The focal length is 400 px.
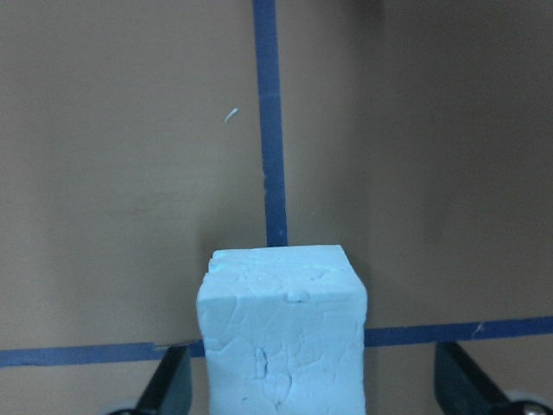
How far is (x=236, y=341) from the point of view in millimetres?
138

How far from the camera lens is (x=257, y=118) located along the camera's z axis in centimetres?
18.2

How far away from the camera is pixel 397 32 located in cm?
17.7

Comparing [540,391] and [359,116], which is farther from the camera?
[540,391]

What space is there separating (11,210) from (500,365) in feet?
0.835

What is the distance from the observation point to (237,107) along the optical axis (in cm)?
18.1

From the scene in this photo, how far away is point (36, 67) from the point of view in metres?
0.175

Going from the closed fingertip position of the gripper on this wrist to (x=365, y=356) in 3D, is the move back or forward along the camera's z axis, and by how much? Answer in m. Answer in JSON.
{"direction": "forward", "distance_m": 0.045}

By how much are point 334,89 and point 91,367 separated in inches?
7.12

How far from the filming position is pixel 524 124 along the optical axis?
0.609ft

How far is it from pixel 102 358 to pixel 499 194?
21.1 cm

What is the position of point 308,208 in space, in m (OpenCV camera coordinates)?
(0.014, 0.000, 0.190)

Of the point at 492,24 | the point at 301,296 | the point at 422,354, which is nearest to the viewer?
the point at 301,296

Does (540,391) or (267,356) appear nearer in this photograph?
(267,356)

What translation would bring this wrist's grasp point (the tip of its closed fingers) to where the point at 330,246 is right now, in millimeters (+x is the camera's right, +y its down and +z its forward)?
(12, -39, 31)

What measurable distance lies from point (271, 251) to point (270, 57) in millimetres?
87

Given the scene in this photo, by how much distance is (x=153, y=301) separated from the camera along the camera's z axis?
19.7cm

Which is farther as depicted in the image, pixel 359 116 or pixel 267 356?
pixel 359 116

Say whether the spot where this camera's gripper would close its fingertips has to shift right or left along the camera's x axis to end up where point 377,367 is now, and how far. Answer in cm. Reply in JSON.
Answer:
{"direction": "right", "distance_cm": 3.8}

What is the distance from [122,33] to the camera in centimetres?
17.3

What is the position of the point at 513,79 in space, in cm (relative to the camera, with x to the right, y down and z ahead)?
(10.7, -5.9, 18.2)

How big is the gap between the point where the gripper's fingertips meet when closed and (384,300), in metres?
0.058

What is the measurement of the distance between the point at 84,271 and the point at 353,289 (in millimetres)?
131

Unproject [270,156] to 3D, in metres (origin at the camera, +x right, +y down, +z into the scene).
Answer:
(-0.004, -0.025, 0.185)

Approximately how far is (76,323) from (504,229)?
21.5 cm

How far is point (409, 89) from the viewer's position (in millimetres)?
181

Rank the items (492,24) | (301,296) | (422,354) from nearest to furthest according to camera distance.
(301,296) → (492,24) → (422,354)
